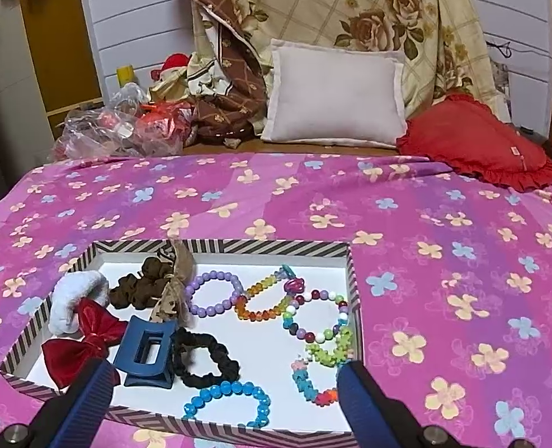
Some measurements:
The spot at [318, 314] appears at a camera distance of 33.7 cm.
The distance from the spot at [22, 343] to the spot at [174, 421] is 19.8 cm.
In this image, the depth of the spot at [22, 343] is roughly 26.3 cm.
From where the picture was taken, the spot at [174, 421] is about 20.5 cm away.
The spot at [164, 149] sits 85.7 cm from the camera.
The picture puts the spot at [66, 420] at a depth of 6.4 cm.
